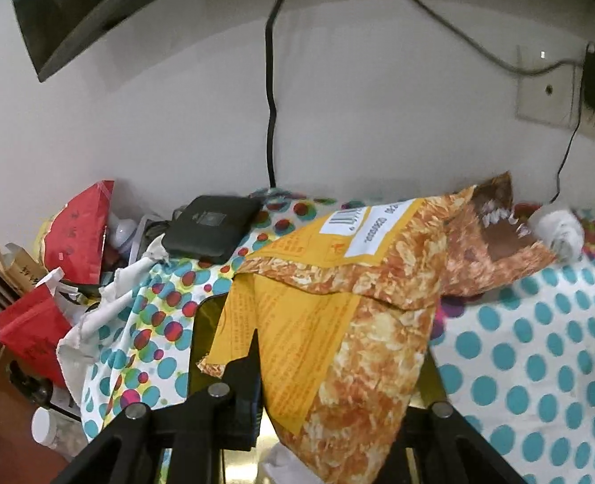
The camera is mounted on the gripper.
What depth would a depth sensor at the camera report for pixel <270, 219>?
34.4 cm
Not the pixel distance, the real one: how far is pixel <449, 177> from pixel <270, 219>?
23.3 cm
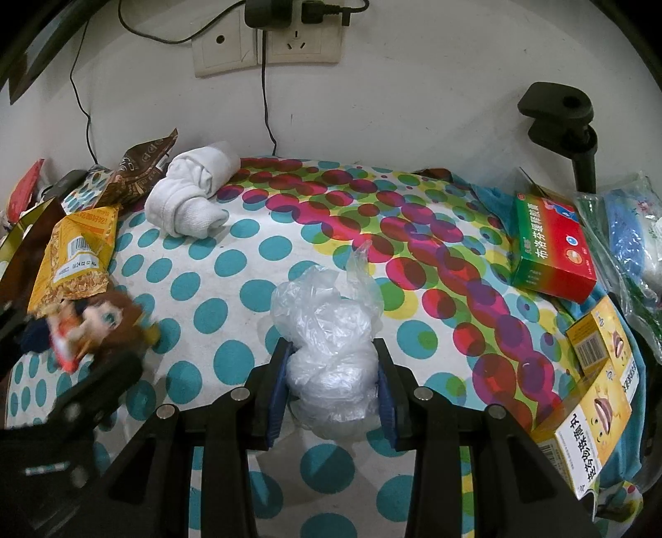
What depth would a depth sensor at the camera report for pixel <434, 112>?
20.6 cm
Not the pixel distance, the real one: how far is pixel <500, 245> from pixel <434, 112>?
15.1 cm
